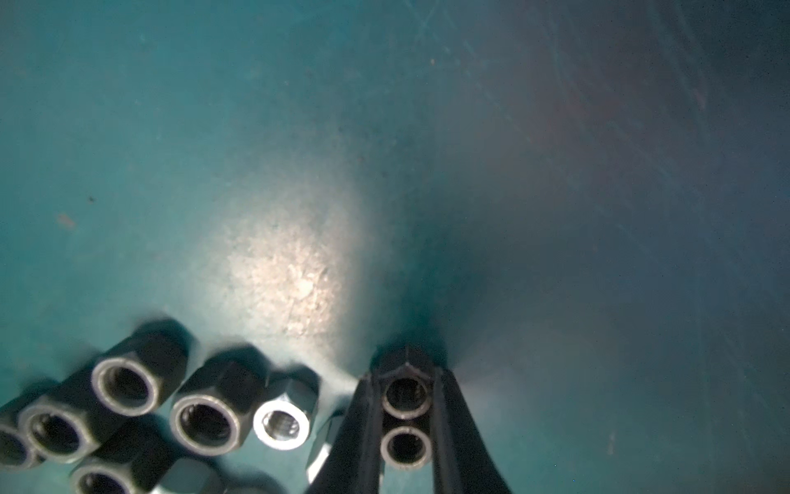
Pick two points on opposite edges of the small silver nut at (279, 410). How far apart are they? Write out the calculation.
Physical size ≈ 1.7 cm
Opposite edges: (263, 402), (310, 427)
Size in pixels = √((310 − 263)² + (427 − 402)²) = 53 px
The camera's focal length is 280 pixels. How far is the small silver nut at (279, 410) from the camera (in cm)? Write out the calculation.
Depth = focal length × physical size ÷ size in pixels = 280 × 1.7 ÷ 53 = 9.0 cm
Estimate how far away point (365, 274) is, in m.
0.09
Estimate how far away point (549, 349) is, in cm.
9.0
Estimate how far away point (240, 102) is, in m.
0.07
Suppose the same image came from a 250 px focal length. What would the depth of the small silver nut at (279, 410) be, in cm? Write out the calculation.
Depth = focal length × physical size ÷ size in pixels = 250 × 1.7 ÷ 53 = 8.0 cm
